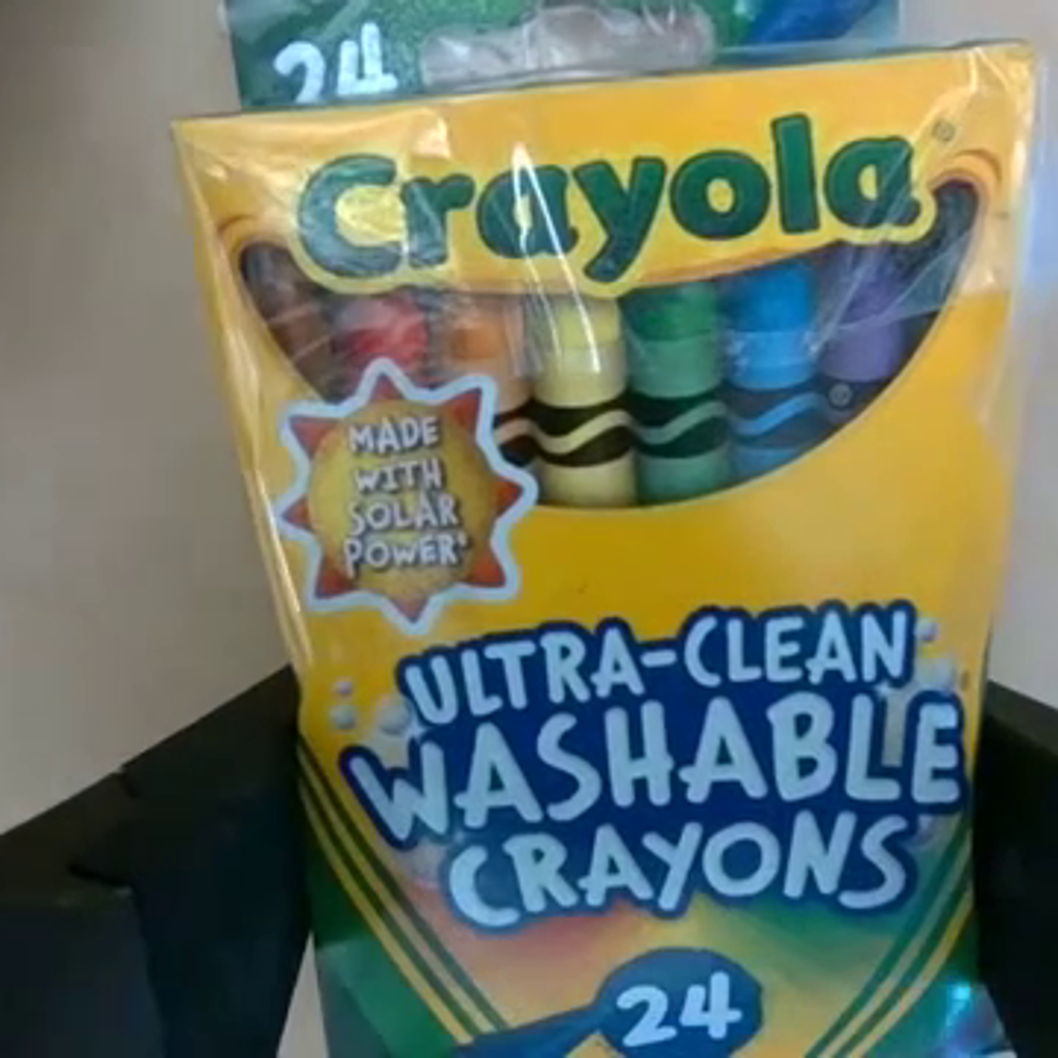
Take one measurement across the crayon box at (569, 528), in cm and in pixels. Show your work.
Actual size ≈ 6.5 cm
Opposite edges: (260, 528), (1009, 528)
Size in the image = 1009 - 260 = 749 px
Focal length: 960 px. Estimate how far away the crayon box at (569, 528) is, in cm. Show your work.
Depth = focal length × actual size / size in the image = 960 × 6.5 / 749 = 8.3 cm
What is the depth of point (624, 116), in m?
0.07
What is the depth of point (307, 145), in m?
0.07
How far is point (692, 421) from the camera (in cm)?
7.7
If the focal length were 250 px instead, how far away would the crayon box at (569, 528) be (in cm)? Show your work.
Depth = focal length × actual size / size in the image = 250 × 6.5 / 749 = 2.2 cm
